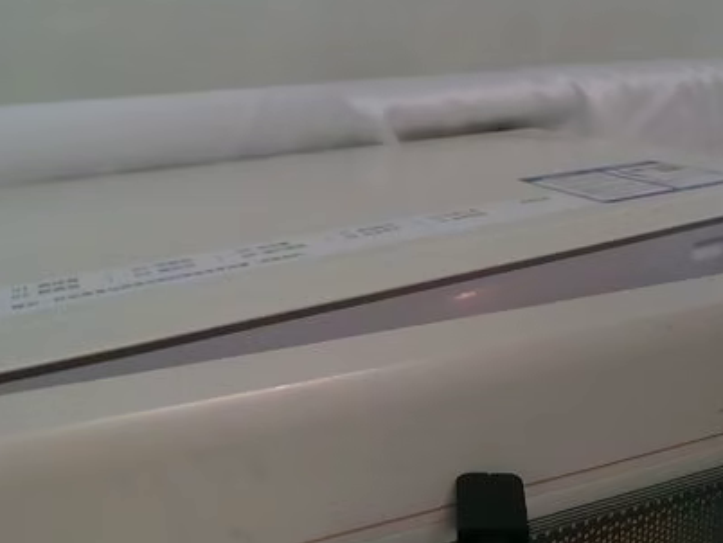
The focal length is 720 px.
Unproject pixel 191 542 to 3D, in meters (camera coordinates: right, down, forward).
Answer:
(-0.037, 0.060, 0.166)

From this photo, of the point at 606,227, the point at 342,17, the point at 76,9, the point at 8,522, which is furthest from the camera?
the point at 342,17

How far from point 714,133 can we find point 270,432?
0.610 meters

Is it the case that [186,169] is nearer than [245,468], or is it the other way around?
[245,468]

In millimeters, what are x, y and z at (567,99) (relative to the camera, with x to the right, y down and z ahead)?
(164, -137, 549)

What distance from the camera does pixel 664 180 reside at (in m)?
0.323

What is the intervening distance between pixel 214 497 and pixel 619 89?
0.517 meters

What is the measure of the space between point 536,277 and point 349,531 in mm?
101

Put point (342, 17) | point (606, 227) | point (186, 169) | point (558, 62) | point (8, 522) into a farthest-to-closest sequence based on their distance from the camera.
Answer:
point (558, 62)
point (342, 17)
point (186, 169)
point (606, 227)
point (8, 522)

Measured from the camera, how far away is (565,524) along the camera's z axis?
18.0cm

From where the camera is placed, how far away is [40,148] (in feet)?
1.368

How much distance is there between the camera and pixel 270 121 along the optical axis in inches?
18.31

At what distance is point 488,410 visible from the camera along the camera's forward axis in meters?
0.171

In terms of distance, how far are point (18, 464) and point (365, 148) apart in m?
0.355

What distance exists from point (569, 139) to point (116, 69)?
32.2 cm

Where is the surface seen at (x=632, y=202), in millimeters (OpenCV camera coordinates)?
(114, -29, 288)

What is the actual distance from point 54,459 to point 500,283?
0.427 feet

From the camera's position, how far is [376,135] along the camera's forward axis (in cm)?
49.2

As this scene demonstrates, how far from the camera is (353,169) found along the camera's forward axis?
40.6 centimetres

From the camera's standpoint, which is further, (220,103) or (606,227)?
(220,103)

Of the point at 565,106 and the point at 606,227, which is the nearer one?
the point at 606,227

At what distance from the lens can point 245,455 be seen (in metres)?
0.165

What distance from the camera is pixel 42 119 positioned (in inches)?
16.55
